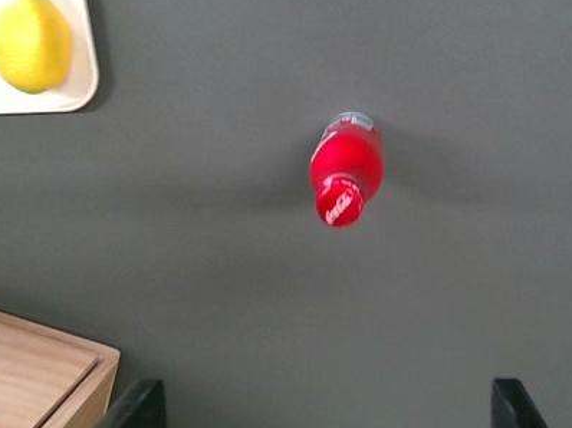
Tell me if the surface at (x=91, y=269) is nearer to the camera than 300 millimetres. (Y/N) N
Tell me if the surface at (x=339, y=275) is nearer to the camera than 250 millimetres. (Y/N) N
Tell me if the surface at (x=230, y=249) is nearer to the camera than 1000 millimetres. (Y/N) Y
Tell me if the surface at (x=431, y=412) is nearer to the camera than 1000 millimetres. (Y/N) Y
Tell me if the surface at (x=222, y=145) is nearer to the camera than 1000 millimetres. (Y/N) Y
